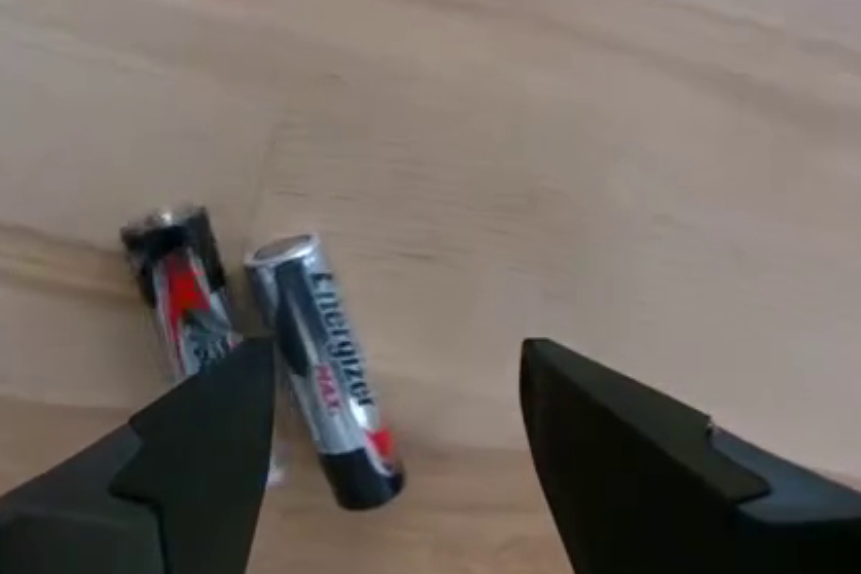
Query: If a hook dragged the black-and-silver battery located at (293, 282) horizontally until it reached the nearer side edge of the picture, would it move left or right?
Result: left
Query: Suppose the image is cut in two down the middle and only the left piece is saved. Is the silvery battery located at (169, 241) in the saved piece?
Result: yes
